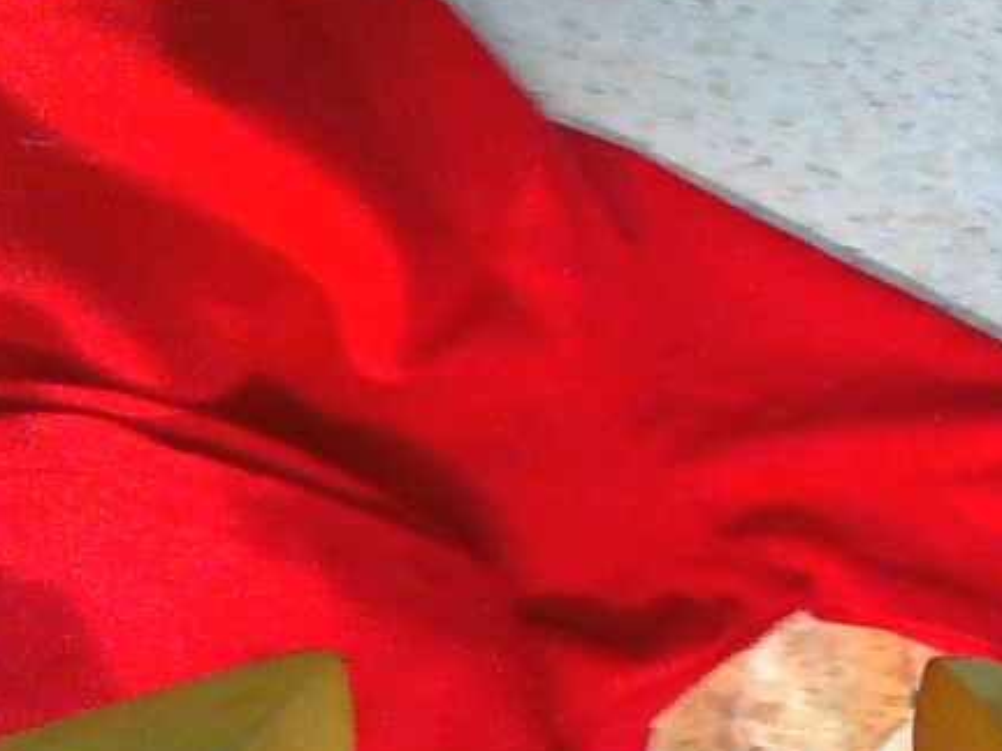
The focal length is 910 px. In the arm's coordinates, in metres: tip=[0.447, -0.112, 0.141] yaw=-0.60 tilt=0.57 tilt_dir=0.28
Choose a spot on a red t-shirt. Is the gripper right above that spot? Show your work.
Red t-shirt: at (344, 353)
Where the gripper would land: (450, 519)
Error right in the picture ~ -0.021 m
Error up in the picture ~ 0.035 m
Picture right, in the arm's axes = (cos(yaw), sin(yaw)) = (cos(-0.60), sin(-0.60)) = (0.825, -0.565)
Picture up, in the arm's axes = (-sin(yaw), cos(yaw)) = (0.565, 0.825)
Move = error right * picture right + error up * picture up = -0.021 * (0.825, -0.565) + 0.035 * (0.565, 0.825) = (0.002, 0.041) m
Goal = tip + move = (0.447, -0.112) + (0.002, 0.041) = (0.449, -0.071) m
Length of the move = sqrt(0.002**2 + 0.041**2) = 0.041 m
Lined up (within 0.02 m)? 0.041 >= 0.02, so no
